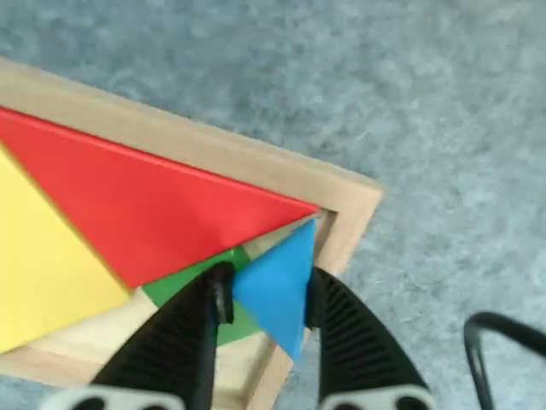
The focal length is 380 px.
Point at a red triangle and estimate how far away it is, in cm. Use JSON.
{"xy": [156, 215], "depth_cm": 11.3}
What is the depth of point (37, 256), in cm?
12.3
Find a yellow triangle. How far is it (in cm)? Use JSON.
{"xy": [55, 284], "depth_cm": 12.7}
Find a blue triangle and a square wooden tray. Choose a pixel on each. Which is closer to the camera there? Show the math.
Blue triangle: pixel (270, 288), depth ≈ 10.9 cm
Square wooden tray: pixel (252, 366), depth ≈ 15.3 cm
Comparison: 10.9 < 15.3
Answer: blue triangle
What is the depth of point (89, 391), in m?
0.073
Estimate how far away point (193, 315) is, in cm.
9.7
